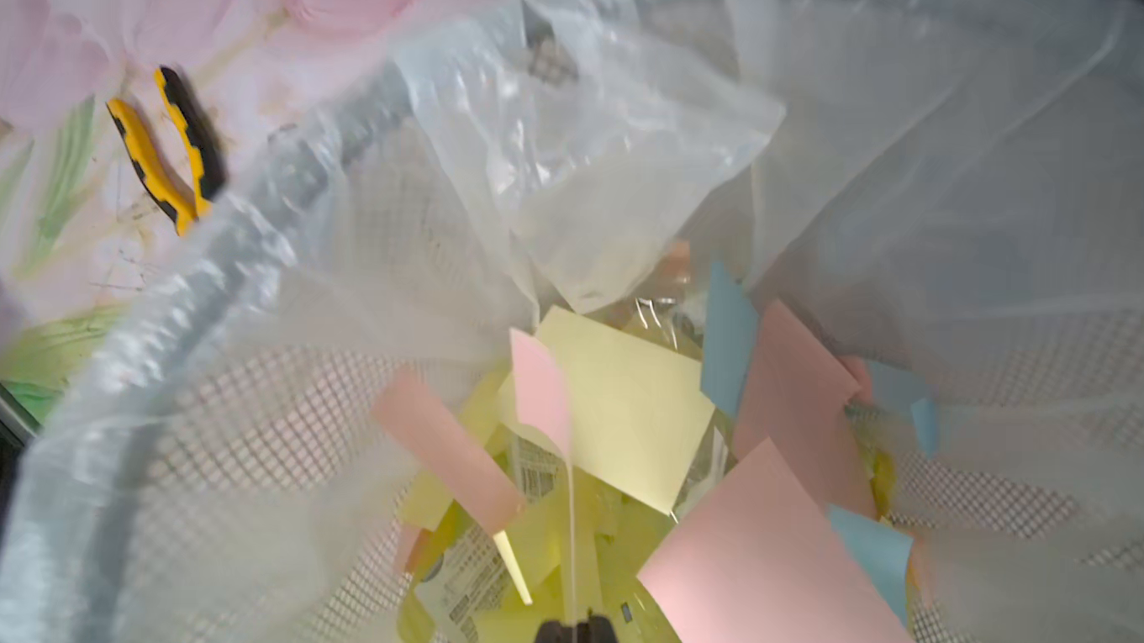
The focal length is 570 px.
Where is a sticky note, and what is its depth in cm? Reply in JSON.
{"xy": [730, 313], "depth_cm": 20.7}
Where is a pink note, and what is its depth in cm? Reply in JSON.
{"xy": [477, 486], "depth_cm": 18.8}
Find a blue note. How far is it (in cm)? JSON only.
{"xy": [881, 549], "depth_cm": 19.5}
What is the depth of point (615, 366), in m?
0.211
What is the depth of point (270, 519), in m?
0.127
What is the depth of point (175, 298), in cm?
9.7
